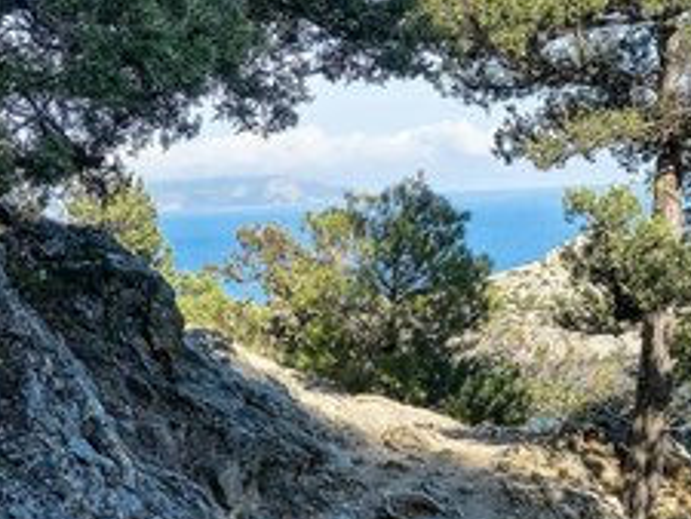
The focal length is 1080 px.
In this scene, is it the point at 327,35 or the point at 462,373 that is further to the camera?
the point at 462,373

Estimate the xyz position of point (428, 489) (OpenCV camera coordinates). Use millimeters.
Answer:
(976, 2652, 12306)

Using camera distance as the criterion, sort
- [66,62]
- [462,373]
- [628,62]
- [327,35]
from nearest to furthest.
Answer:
[66,62] < [327,35] < [628,62] < [462,373]

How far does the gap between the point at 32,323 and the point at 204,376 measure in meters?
5.00

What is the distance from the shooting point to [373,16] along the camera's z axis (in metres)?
8.97

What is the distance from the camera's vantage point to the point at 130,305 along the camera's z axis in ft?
34.2

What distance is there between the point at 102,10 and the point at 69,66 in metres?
0.37

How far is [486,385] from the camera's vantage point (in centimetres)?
1784

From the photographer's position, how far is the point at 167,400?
995 cm

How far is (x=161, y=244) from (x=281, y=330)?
587 centimetres

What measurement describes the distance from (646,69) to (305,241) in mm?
9996

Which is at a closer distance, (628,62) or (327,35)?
(327,35)

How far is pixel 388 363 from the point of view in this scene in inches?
712

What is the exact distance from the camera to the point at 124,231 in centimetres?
2310

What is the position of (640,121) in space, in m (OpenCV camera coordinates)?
(3.29, -1.53, 11.69)

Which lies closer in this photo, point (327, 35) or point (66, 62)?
point (66, 62)

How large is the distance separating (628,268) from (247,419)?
14.8 feet

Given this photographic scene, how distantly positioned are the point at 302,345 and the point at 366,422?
4763 mm

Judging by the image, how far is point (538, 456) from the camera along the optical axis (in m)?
13.8

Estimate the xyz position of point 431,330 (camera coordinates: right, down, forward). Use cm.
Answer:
(149, 120, 1817)

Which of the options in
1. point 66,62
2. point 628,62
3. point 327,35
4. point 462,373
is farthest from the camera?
point 462,373

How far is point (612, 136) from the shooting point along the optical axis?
11759 mm

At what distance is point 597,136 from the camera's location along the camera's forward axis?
11.7m
